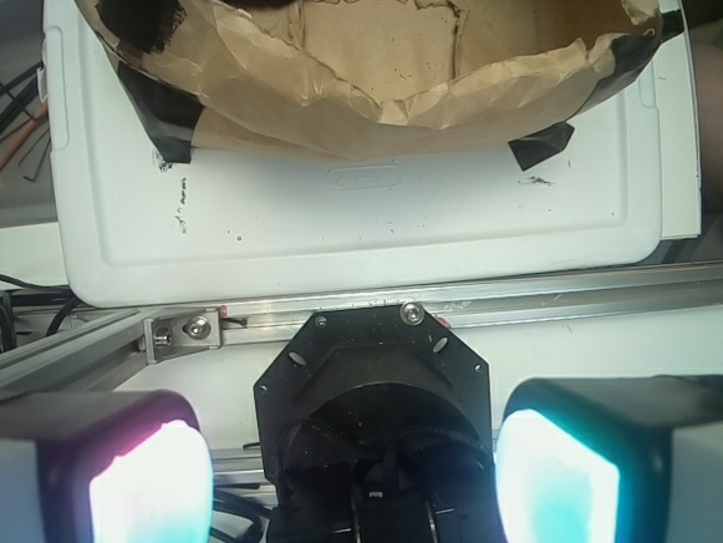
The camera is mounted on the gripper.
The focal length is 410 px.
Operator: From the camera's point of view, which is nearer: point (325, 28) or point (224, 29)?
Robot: Point (224, 29)
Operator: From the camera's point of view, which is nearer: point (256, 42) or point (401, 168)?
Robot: Point (256, 42)
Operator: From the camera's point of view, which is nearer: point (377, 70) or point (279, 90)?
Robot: Point (279, 90)
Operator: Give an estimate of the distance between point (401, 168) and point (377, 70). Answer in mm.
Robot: 69 mm
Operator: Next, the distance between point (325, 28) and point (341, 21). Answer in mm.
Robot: 12 mm
